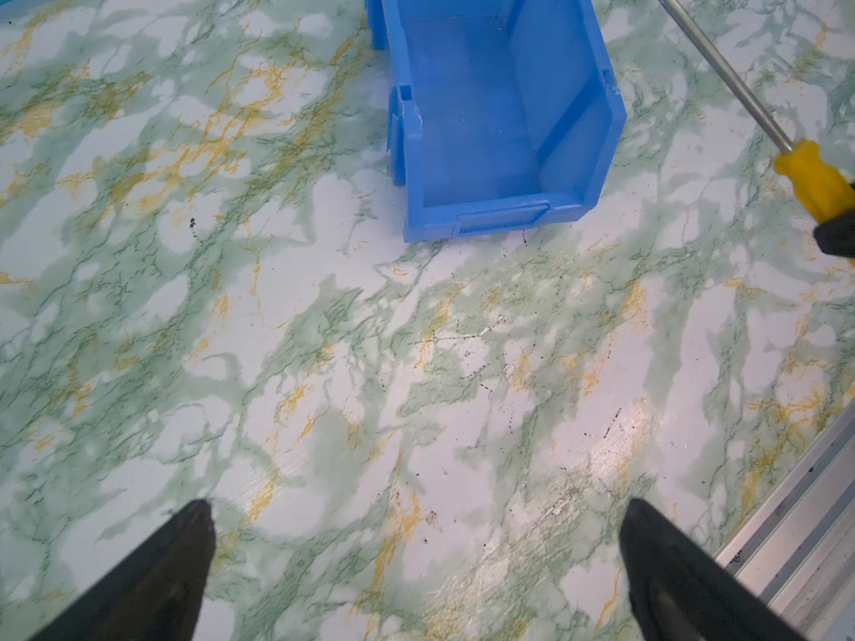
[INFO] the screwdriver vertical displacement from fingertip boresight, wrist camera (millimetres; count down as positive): -34
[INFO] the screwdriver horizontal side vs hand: right
